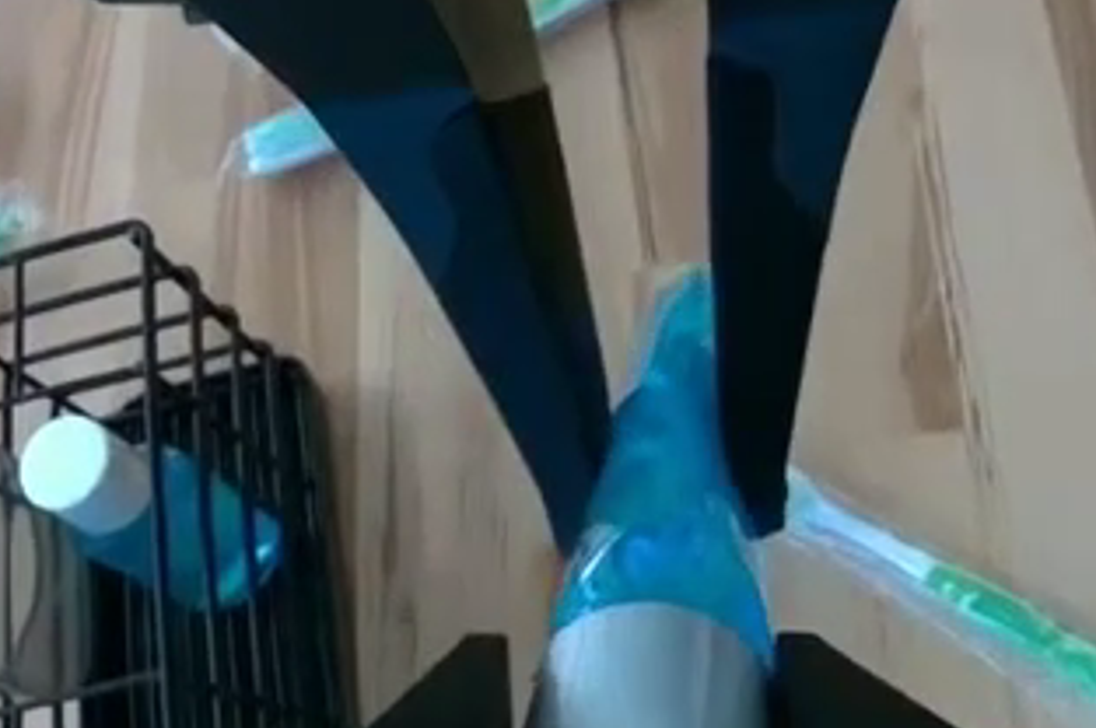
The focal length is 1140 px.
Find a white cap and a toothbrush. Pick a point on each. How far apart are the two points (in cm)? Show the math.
White cap: pixel (82, 470), depth ≈ 25.2 cm
Toothbrush: pixel (999, 621), depth ≈ 28.9 cm
Offset in the image plane ≈ 22.3 cm
Depth offset = 28.9 − 25.2 = 3.7 cm
Distance = √(offset in the image plane² + depth offset²) = √(22.3² + 3.7²) = 22.6 cm
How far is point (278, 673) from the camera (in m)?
0.325
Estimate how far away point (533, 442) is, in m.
0.125
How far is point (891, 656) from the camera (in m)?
0.297
